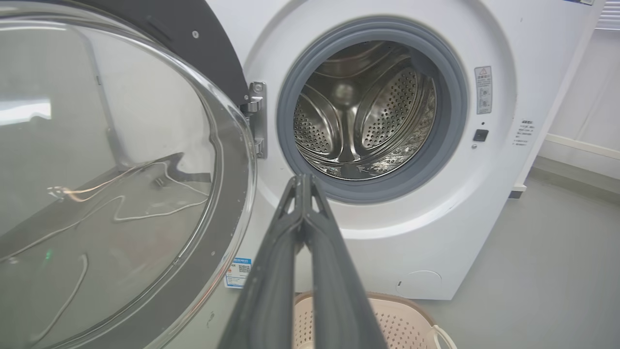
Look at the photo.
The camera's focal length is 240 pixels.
- Which is more close to camera, the drum near 358,111 or the point at 377,227?
= point at 377,227
- Compute the depth of the point at 208,32 in camera coordinates. (Unit: centimetres) No need to be exact. Leave out the unit.
= 27
- Compute the depth of the point at 276,37 in camera coordinates. (Unit: centimetres) No need to be exact. Leave out the unit.
= 38
- Taking 30 cm as the threshold, is the point at 362,227 beyond it from the camera? Answer yes or no.
= yes
- Which is closest to the camera between the point at 285,118 and the point at 160,41?
= point at 160,41
- Where along the depth axis is the point at 434,132, counting from the camera? (Unit: centimetres) No need to be exact. Leave out the unit.
= 47
- The drum near 358,111 to the point at 434,132, how far? (Unit: centimetres) No need to be exact. Leave out the unit.
= 38
